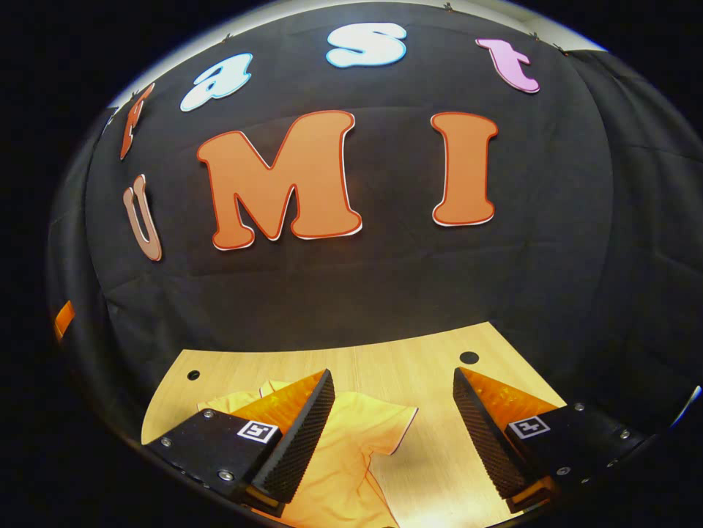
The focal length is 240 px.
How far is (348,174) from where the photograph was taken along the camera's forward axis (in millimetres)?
442

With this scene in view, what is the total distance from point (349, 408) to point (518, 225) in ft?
2.135

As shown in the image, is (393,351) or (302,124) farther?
(393,351)

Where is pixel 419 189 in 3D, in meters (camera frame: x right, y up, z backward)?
(0.137, 0.176, -0.449)

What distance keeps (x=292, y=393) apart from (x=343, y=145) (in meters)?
0.464

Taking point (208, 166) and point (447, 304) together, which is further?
point (447, 304)

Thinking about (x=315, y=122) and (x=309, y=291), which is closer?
(x=315, y=122)

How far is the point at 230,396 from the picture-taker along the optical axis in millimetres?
480

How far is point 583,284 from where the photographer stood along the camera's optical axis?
431 millimetres

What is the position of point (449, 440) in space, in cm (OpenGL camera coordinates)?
(17.3, -39.3, -30.2)

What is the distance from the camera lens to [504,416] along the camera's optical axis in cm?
6.7

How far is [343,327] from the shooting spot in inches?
24.37

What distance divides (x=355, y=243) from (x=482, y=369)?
480 millimetres

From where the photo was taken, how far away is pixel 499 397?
0.083m

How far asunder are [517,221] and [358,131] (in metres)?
0.444

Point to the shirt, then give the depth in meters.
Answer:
(349, 446), 0.333 meters

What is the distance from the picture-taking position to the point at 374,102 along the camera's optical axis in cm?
37.4

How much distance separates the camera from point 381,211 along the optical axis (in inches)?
18.72

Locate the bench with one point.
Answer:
(386, 367)
